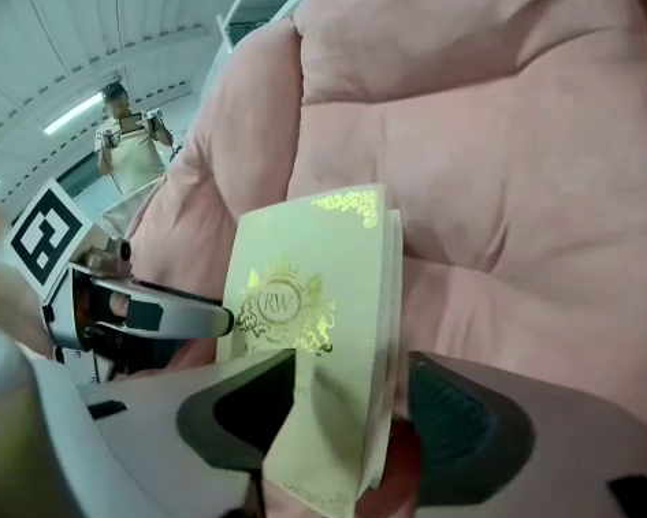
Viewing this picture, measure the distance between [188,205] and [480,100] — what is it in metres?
0.309

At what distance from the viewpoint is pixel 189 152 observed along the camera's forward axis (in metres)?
0.242

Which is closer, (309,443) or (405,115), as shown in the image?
(309,443)

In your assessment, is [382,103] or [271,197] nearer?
[382,103]

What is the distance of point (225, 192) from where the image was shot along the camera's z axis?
0.248m

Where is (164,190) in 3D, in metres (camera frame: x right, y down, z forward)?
(-0.216, -0.089, 0.241)

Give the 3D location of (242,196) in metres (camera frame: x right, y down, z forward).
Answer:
(-0.099, -0.075, 0.242)

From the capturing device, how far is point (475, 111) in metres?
0.099

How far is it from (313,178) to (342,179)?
0.125 ft

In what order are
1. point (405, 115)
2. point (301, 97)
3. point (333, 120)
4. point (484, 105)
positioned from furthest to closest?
point (301, 97) → point (333, 120) → point (405, 115) → point (484, 105)

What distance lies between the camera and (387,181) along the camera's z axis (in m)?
0.157

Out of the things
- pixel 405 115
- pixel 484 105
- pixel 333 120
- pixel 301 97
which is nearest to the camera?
pixel 484 105

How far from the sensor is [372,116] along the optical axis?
0.535 ft

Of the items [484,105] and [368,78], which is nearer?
[484,105]

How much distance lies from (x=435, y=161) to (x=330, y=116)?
0.125 metres

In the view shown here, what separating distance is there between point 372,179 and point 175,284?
254 mm

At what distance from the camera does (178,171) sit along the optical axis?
0.243 meters

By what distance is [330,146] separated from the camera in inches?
7.51

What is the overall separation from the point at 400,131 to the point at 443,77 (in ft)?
0.185

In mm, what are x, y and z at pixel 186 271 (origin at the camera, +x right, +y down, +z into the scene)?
(-167, 15, 234)

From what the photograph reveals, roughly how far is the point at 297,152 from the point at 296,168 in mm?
22

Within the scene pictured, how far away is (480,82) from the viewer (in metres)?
0.093

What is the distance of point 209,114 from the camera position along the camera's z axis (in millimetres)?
226
